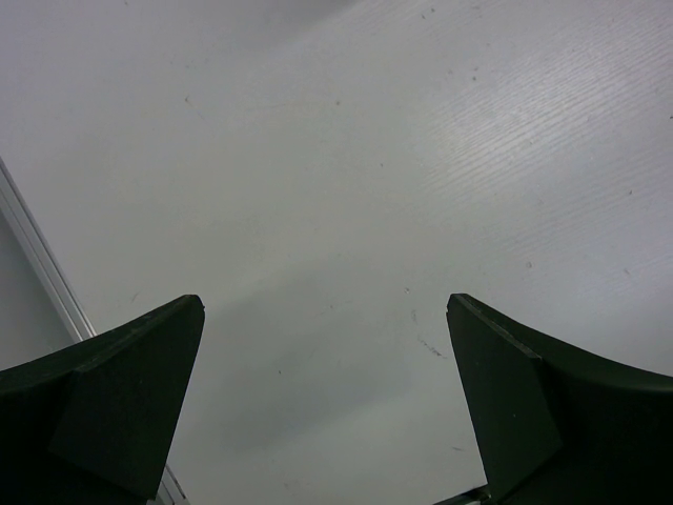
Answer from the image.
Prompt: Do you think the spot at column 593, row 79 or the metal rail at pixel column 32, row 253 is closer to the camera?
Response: The spot at column 593, row 79.

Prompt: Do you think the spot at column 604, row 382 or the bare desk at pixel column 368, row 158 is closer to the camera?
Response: The spot at column 604, row 382.

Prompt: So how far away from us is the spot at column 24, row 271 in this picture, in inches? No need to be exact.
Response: 15 in.

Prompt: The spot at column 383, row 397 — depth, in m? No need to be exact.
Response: 0.33 m.

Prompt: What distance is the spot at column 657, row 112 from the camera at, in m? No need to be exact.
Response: 0.28 m.

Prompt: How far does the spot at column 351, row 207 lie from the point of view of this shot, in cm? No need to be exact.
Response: 32 cm.

